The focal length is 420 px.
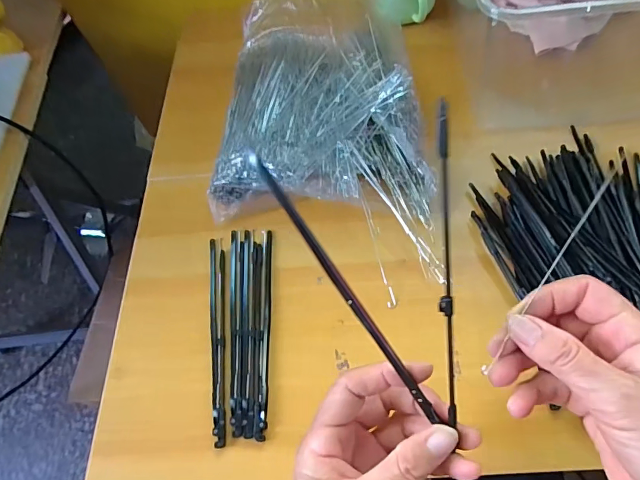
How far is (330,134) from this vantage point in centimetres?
41.1

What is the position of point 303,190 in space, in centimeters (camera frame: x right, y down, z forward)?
(-1.3, -4.4, 39.3)

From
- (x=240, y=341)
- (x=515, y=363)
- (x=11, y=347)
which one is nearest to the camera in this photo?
(x=515, y=363)

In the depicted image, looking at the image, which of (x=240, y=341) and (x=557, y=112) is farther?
(x=557, y=112)

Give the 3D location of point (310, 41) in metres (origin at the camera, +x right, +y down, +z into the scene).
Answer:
(-0.007, -0.201, 0.456)

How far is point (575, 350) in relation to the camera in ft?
0.628

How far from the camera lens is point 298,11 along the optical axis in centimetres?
46.3

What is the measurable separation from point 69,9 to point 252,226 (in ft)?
1.428

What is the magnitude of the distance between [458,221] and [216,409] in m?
0.271

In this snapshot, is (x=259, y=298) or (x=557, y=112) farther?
(x=557, y=112)

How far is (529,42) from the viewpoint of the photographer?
0.488 m

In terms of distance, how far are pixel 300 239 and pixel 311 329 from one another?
9.3cm

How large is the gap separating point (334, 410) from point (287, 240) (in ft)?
0.699

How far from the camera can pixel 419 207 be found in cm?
38.7

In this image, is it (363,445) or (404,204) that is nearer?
(363,445)

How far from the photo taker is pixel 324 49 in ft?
1.482

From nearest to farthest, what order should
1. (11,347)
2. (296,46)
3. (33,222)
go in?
(296,46) < (11,347) < (33,222)

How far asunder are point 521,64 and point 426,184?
0.667ft

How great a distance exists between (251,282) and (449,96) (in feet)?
0.942

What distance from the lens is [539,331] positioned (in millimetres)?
206

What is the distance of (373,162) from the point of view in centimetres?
39.9

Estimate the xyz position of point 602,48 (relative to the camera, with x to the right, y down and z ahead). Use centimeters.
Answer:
(32.2, -21.5, 47.1)

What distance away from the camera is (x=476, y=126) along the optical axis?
1.436ft
